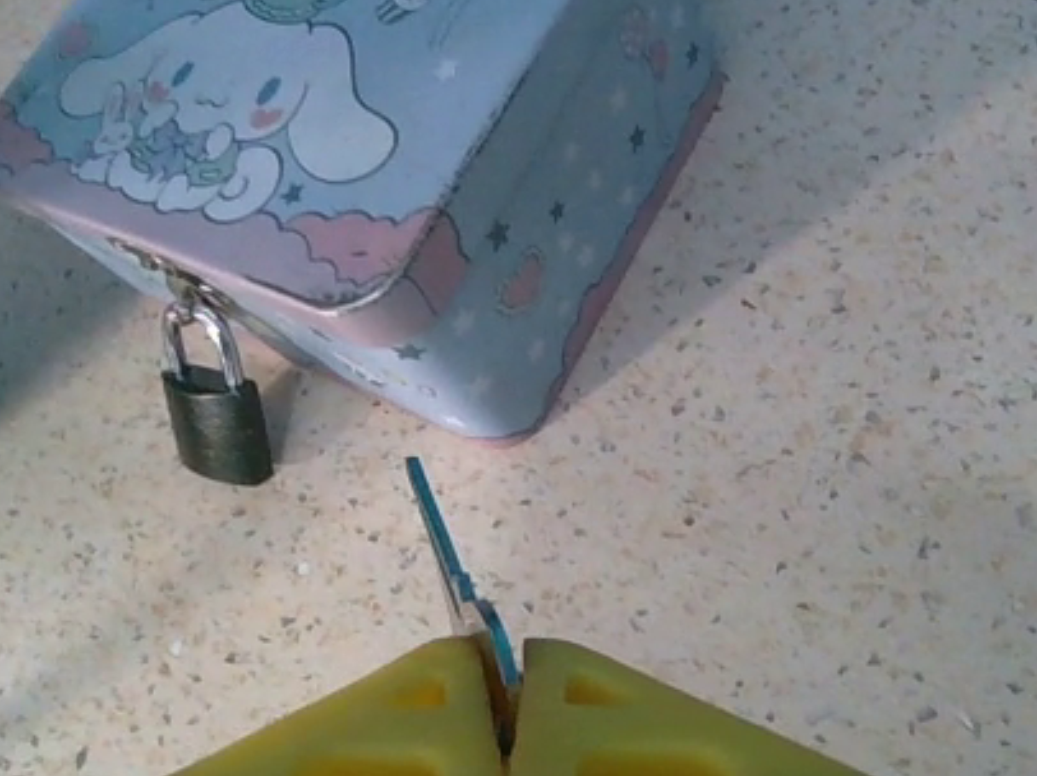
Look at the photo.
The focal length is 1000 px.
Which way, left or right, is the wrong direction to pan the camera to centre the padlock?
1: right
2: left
1
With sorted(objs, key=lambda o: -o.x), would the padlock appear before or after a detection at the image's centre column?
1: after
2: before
1
